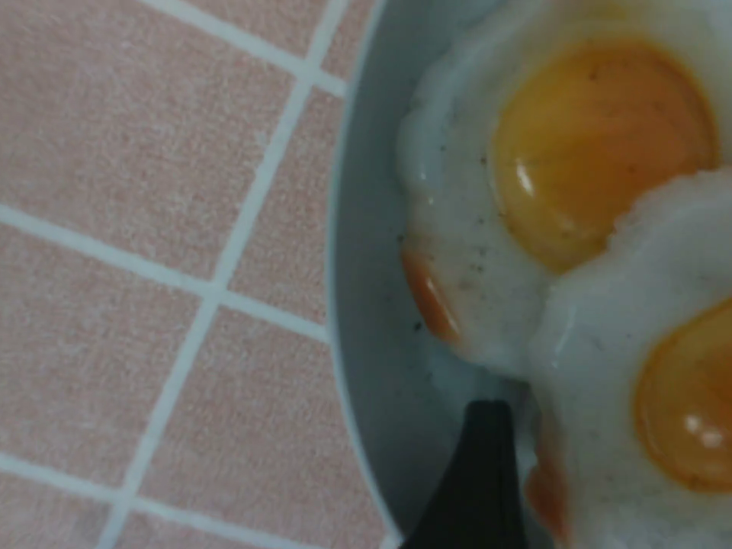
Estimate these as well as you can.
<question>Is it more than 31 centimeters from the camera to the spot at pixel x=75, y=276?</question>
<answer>No.</answer>
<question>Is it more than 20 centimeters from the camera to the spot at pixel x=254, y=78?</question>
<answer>No.</answer>
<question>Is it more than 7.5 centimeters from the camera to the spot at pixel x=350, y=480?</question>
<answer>Yes.</answer>
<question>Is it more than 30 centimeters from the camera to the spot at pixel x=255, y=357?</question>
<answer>No.</answer>
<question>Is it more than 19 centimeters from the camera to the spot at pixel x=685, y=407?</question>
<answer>No.</answer>
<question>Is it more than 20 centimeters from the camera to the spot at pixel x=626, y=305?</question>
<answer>No.</answer>
